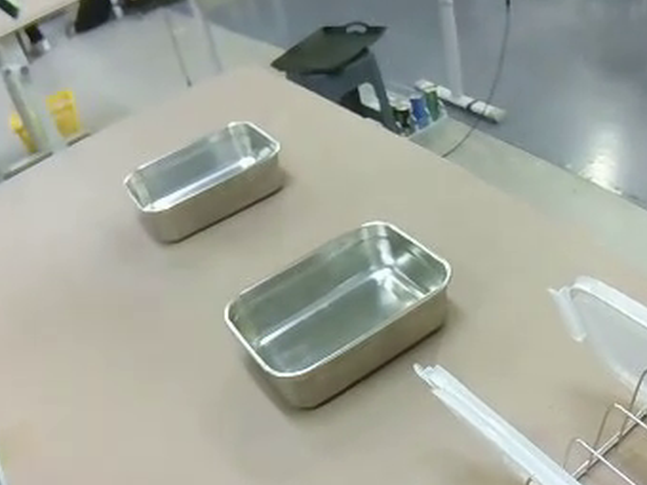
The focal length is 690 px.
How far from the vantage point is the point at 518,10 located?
349.0 centimetres

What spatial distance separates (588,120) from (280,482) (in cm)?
234.1

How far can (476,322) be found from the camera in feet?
1.973

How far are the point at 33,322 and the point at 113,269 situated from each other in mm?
114

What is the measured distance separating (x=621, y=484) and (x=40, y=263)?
720 millimetres

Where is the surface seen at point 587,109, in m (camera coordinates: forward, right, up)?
(2.574, 1.035, 0.539)

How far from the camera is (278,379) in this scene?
1.761ft

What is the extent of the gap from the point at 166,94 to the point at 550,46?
1.963 metres

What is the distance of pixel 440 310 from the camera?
1.919 feet

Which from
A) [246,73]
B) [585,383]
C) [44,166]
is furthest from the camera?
[246,73]

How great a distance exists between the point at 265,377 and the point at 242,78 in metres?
0.693

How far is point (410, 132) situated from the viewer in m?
2.712

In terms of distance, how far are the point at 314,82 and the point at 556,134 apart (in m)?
0.914

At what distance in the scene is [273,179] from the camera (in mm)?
833

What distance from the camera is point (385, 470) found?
0.498m

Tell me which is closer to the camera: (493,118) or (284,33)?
(493,118)

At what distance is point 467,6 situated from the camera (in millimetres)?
3663

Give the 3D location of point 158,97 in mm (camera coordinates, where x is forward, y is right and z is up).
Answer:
(3544, -863, 772)

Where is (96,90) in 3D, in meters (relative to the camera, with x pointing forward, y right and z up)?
(3.909, -1.340, 0.921)

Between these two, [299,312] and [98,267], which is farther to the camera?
[98,267]

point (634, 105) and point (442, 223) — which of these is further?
point (634, 105)

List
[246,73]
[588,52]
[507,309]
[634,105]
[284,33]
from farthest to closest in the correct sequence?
[284,33], [588,52], [634,105], [246,73], [507,309]

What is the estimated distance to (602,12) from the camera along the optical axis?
10.860 feet
